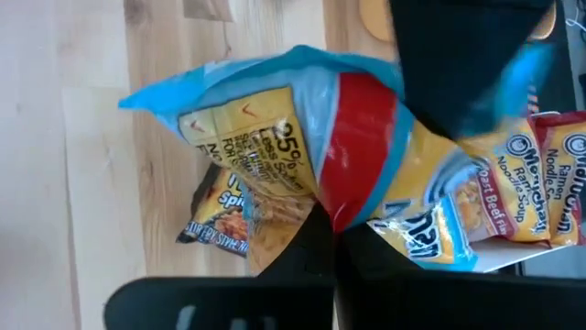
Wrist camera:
closest between the spot at pixel x=206, y=270 and the spot at pixel x=265, y=104 = the spot at pixel x=265, y=104
closest between the spot at pixel x=265, y=77 and the spot at pixel x=16, y=261 = the spot at pixel x=265, y=77
closest between the spot at pixel x=549, y=196 and the spot at pixel x=445, y=36 = the spot at pixel x=445, y=36
